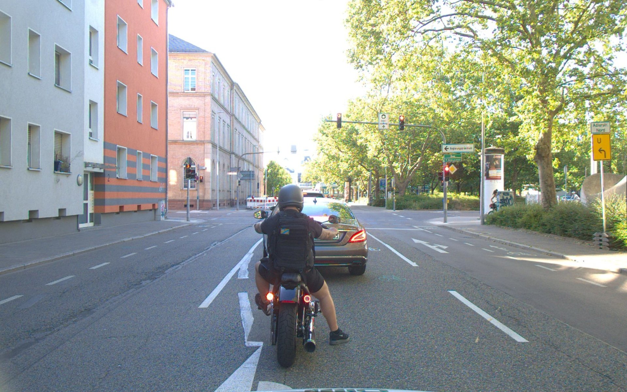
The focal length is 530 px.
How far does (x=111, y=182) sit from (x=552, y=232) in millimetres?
17884

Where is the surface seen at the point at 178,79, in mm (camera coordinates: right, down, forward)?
(-12786, -9812, 48108)

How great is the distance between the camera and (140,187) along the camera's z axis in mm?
26394

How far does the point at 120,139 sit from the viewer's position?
77.5ft

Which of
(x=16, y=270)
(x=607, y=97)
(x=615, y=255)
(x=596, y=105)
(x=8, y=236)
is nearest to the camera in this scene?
(x=16, y=270)

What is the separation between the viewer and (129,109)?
24684 mm

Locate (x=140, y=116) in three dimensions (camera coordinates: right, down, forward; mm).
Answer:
(-9013, -3700, 26695)

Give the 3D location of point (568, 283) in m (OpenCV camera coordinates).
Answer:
(4.60, 1.59, 9.71)

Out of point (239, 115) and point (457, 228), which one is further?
point (239, 115)

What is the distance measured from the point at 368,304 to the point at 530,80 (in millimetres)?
14137

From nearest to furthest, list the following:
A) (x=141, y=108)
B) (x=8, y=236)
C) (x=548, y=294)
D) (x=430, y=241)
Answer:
(x=548, y=294)
(x=8, y=236)
(x=430, y=241)
(x=141, y=108)

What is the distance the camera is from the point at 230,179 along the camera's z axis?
2364 inches

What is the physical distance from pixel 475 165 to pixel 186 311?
192 feet

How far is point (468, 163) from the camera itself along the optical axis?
59464mm

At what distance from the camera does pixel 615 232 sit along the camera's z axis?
1483 centimetres

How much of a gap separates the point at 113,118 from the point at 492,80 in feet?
57.7

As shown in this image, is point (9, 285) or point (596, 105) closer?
point (9, 285)

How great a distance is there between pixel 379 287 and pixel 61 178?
13.5 metres

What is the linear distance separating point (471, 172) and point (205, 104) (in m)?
32.4

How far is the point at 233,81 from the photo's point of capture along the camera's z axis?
194 ft

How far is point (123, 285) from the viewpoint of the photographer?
9253mm

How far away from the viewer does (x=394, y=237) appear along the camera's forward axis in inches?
759

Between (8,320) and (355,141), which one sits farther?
(355,141)
